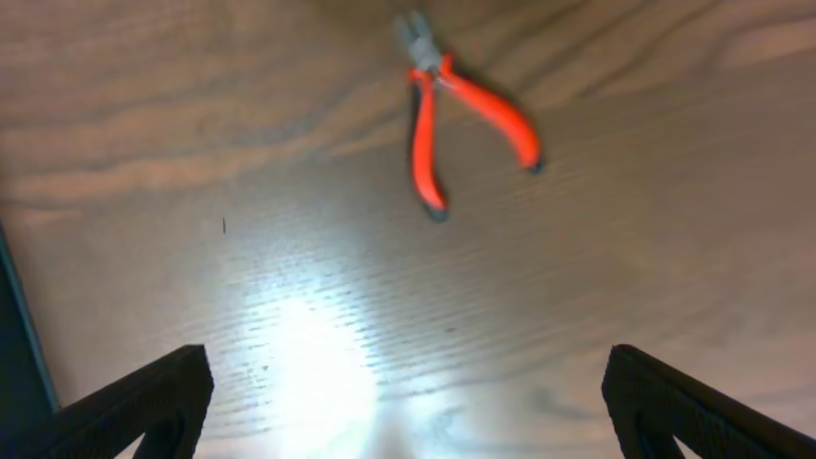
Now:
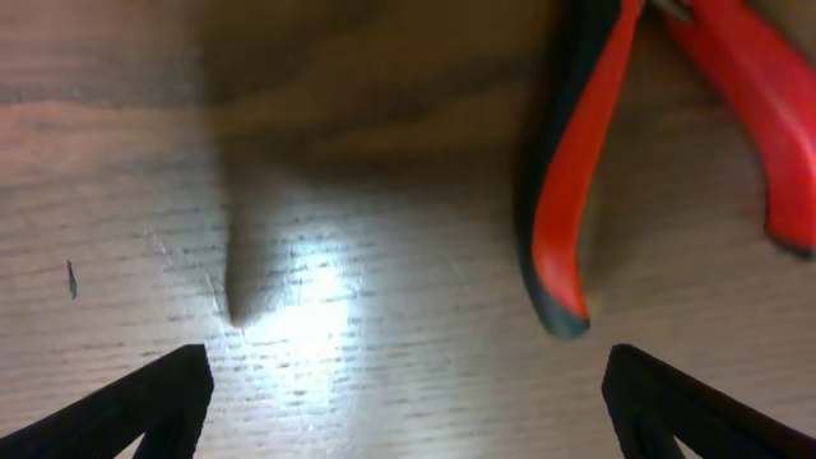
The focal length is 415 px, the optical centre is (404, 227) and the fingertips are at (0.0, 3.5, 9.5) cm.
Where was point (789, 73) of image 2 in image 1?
[491, 102]
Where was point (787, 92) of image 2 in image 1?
[493, 109]
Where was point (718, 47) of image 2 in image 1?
[464, 96]
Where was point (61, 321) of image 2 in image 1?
[218, 246]
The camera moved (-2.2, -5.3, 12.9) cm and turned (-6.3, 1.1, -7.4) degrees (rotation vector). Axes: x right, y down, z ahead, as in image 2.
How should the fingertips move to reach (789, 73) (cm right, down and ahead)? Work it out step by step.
In image 1: (491, 102)
Lens distortion: small
Without the rotation = (491, 102) rotated by (6.3, -1.1, 7.4) degrees = (505, 64)
Shift in x = 505 - 789 = -284 px
Pixels from centre = 505 - 404 = 101 px
Depth = (focal length * move right - pixels from centre * move ahead) / shift = (415 * (-2.2) - 101 * 12.9) / (-284) = (-913 - 1302.9) / (-284) = -2215.9 / (-284) = 7.8 cm
Right of the camera = (x - centre x) * depth / focal length = (789 - 404) * 7.8 / 415 = 7.2 cm
Down from the camera = (y - centre y) * depth / focal length = (73 - 227) * 7.8 / 415 = -2.9 cm
Offset = (right, down, depth) - fingertips = (7.2, -2.9, 7.8) - (0.0, 3.5, 9.5) = (7.2, -6.4, -1.7) cm
If I closed now, would that point be between the fingertips? no
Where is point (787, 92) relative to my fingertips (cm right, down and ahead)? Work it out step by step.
In image 1: (493, 109)
Lens distortion: small
Without the rotation = (493, 109) rotated by (6.3, -1.1, 7.4) degrees = (506, 71)
Shift in x = 506 - 787 = -281 px
Pixels from centre = 506 - 404 = 102 px
Depth = (focal length * move right - pixels from centre * move ahead) / shift = (415 * (-2.2) - 102 * 12.9) / (-281) = (-913 - 1315.8) / (-281) = -2228.8 / (-281) = 7.9 cm
Right of the camera = (x - centre x) * depth / focal length = (787 - 404) * 7.9 / 415 = 7.3 cm
Down from the camera = (y - centre y) * depth / focal length = (92 - 227) * 7.9 / 415 = -2.6 cm
Offset = (right, down, depth) - fingertips = (7.3, -2.6, 7.9) - (0.0, 3.5, 9.5) = (7.3, -6.1, -1.6) cm
If I closed now, would that point be between the fingertips? no
